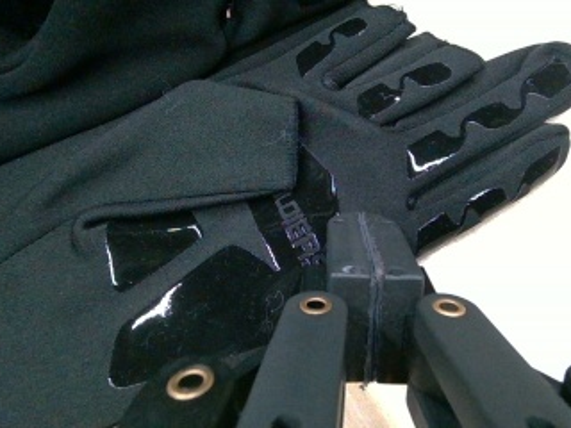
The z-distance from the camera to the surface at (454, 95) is 127 millimeters.
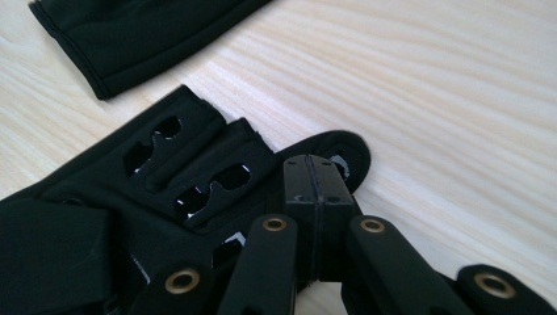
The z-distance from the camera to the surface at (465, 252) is 110 millimeters.
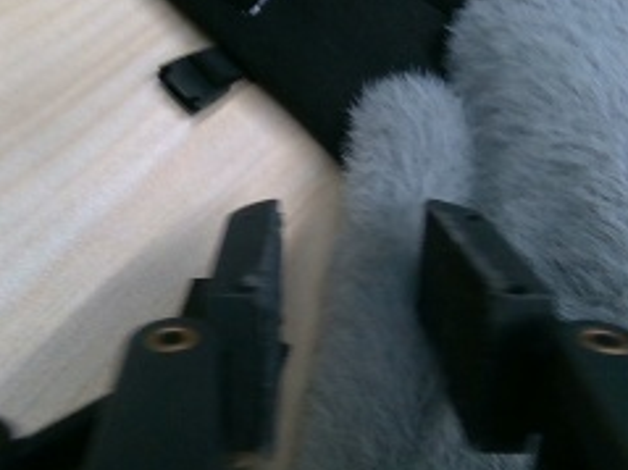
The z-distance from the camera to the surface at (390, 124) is 120 millimeters.
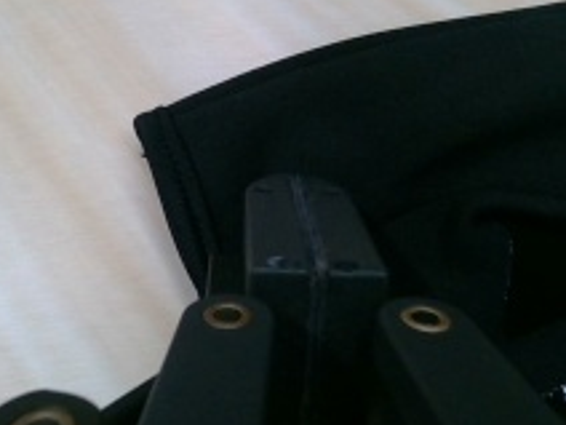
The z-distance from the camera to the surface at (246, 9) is 136 millimeters.
